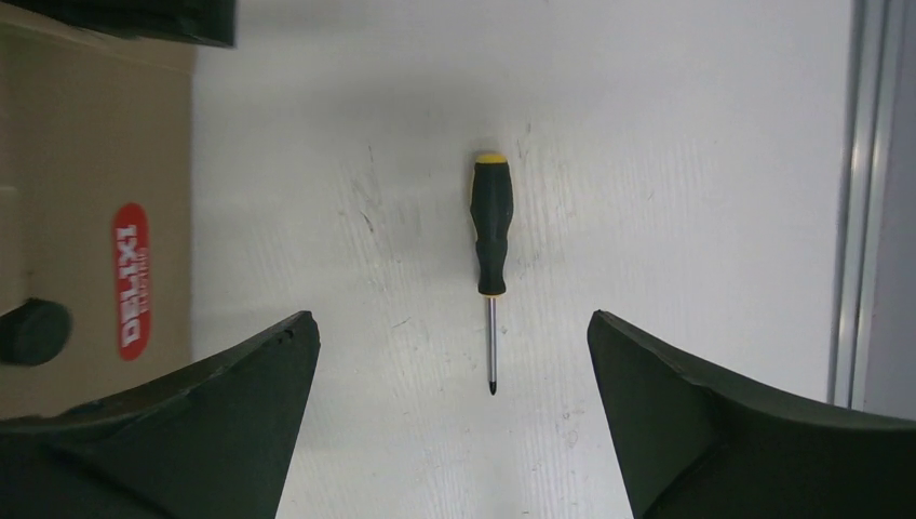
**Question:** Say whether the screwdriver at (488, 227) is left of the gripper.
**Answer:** No

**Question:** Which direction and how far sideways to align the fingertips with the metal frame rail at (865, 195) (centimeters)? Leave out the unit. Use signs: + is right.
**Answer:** 26.1

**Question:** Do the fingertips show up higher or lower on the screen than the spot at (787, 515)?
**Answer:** Higher

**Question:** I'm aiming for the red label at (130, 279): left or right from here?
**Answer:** left

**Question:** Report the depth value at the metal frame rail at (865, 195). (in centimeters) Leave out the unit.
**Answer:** 29.5

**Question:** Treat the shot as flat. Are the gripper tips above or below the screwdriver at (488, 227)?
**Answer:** Below

